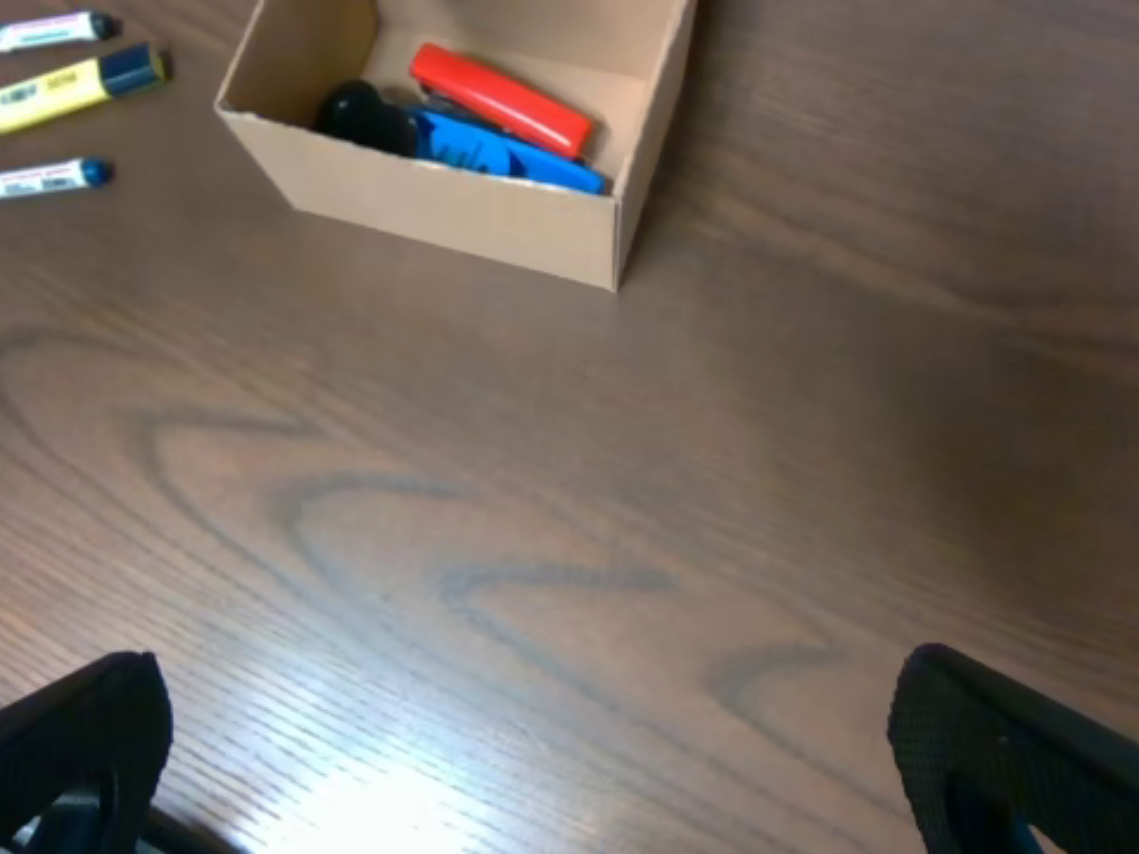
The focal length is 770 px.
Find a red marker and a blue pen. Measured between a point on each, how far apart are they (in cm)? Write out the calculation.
Red marker: at (459, 79), depth ≈ 40.2 cm
Blue pen: at (84, 174), depth ≈ 44.3 cm
Difference in the image plane ≈ 22.4 cm
Depth difference = 44.3 − 40.2 = 4.1 cm
Total distance = √(difference in the image plane² + depth difference²) = √(22.4² + 4.1²) = 22.8 cm
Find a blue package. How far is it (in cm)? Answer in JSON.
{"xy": [459, 143], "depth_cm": 40.7}
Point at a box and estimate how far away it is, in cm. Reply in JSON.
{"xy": [594, 51], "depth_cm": 42.9}
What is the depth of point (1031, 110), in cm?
41.3
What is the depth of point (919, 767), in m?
0.088
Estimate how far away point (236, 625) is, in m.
0.391
